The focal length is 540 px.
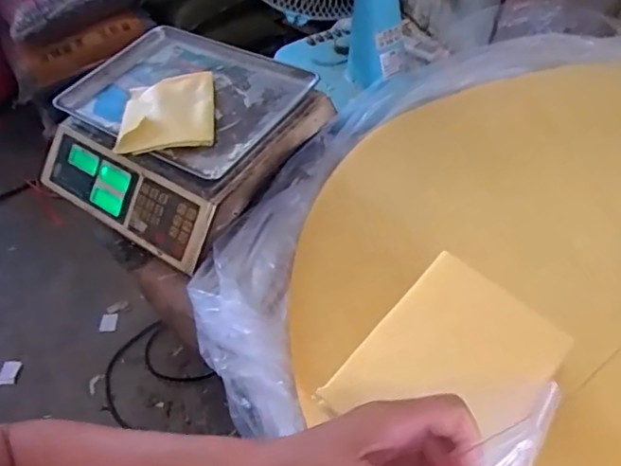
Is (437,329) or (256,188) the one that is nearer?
(437,329)

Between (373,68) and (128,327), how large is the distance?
2.576ft

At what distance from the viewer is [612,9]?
932 millimetres

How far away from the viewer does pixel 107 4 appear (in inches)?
62.21

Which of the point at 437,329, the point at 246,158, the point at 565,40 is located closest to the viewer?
the point at 437,329

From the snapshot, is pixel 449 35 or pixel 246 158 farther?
pixel 449 35

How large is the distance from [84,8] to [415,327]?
1481mm

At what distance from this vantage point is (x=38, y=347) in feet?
4.037

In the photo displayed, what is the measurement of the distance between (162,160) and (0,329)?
828mm

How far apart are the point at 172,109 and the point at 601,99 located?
2.042 feet

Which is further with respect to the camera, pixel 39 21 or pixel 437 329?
pixel 39 21

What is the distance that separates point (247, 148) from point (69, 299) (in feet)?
2.801

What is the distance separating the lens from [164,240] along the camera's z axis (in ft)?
2.318

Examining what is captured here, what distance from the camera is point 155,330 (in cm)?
118.1

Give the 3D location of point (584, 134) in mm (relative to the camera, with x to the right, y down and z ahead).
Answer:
(388, -140, 771)

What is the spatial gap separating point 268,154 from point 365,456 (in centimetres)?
52.0

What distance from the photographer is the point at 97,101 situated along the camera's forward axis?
0.832m

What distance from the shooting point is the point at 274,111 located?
0.743 metres

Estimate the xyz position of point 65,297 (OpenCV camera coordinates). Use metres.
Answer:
(-0.605, 0.160, 1.345)

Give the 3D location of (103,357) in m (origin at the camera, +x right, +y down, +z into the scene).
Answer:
(-0.459, 0.276, 1.208)

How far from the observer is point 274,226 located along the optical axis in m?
0.705

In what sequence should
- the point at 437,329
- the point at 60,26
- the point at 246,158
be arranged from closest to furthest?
the point at 437,329, the point at 246,158, the point at 60,26

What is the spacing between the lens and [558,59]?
2.782 feet
